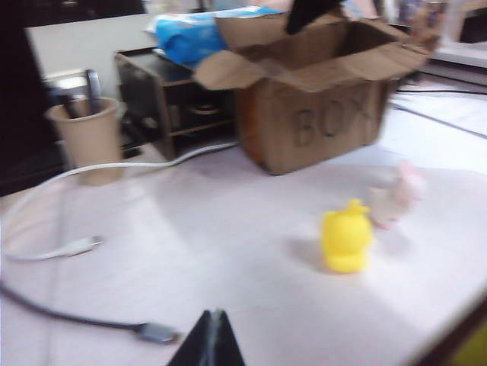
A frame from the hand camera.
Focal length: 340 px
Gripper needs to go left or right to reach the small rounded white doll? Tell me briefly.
Easy: right.
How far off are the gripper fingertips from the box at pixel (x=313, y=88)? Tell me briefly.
About 26.6 centimetres.
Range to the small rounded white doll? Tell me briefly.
Approximately 32.5 centimetres.
